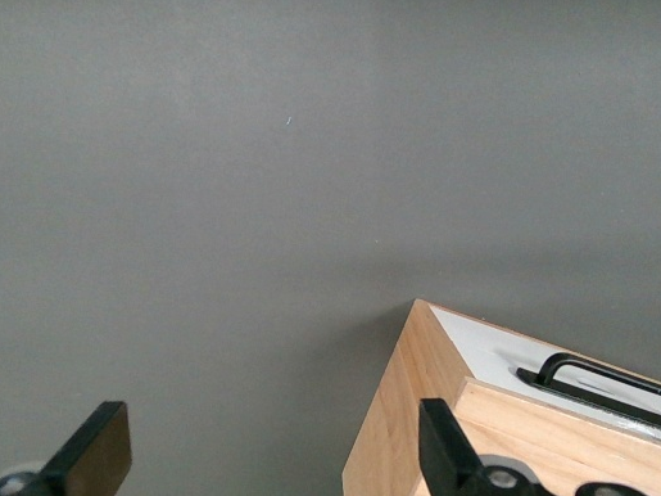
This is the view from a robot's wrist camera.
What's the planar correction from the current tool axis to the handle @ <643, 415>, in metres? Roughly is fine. It's 0.32 metres to the right and 0.12 metres down.
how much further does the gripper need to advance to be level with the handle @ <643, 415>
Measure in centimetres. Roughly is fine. Still 28 centimetres.
